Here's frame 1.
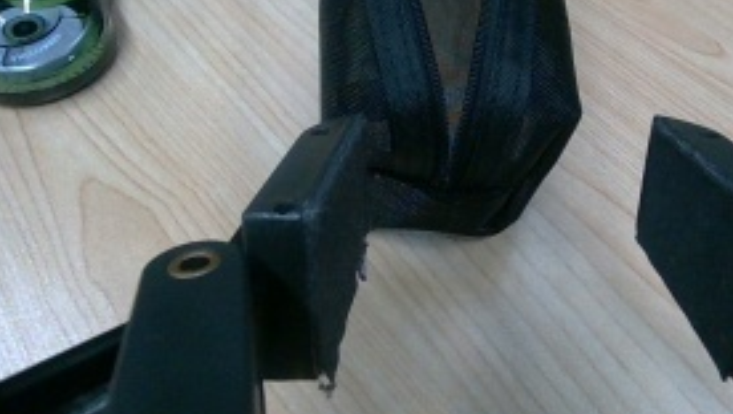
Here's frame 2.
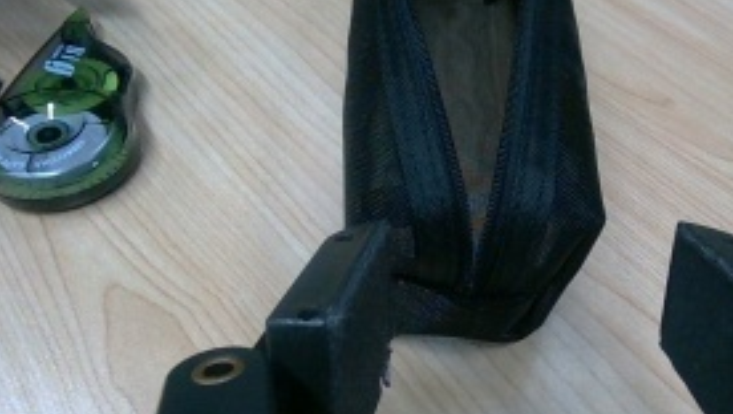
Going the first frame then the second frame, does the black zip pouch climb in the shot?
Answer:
No
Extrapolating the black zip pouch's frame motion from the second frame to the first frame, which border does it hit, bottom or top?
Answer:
Top
